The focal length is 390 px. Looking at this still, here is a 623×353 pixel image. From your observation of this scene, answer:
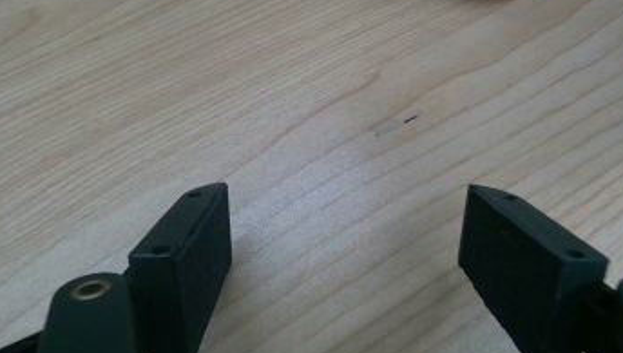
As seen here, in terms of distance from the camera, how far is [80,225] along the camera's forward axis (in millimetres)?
112

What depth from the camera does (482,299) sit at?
0.099m

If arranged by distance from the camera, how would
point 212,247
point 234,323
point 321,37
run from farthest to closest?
point 321,37, point 234,323, point 212,247

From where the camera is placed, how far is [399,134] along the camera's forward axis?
13.1 centimetres

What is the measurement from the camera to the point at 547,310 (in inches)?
2.65

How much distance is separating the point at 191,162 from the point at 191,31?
0.056 meters

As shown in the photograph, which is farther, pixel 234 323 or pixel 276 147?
pixel 276 147

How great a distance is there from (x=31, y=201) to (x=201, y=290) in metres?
0.075

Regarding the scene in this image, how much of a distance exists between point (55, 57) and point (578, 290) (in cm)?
16.7

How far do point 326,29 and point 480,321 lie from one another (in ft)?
0.371

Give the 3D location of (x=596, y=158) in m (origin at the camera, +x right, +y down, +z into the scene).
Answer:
(0.094, -0.006, 0.130)

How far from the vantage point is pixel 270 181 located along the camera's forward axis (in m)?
0.121

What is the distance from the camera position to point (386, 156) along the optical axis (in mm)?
127

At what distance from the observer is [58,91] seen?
133 mm

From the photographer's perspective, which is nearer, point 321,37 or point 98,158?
point 98,158

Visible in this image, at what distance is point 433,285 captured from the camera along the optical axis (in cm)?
10.9

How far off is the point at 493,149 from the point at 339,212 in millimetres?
57

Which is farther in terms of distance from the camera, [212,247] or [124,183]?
[124,183]

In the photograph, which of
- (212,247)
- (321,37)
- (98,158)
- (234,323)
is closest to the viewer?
(212,247)

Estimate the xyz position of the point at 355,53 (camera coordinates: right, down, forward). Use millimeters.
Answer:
(16, -45, 147)

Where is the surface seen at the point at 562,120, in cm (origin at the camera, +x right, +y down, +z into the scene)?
(8.7, -1.9, 13.7)

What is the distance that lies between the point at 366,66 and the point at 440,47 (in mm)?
31

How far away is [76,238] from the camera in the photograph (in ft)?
0.362
